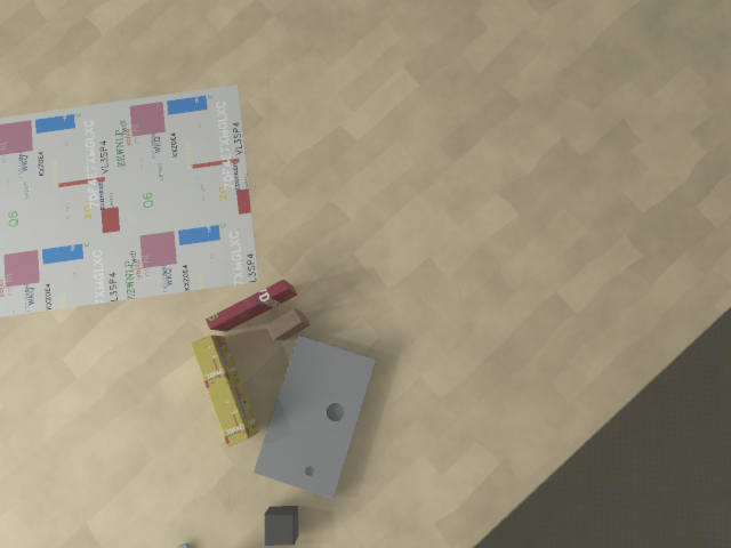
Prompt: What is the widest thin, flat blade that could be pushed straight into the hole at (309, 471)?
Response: approximately 0.8 centimetres

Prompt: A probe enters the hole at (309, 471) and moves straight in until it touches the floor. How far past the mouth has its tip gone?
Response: approximately 0.3 centimetres

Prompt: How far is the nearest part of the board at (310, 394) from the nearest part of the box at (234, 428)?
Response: approximately 0.9 centimetres

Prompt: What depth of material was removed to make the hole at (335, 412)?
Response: approximately 0.6 centimetres

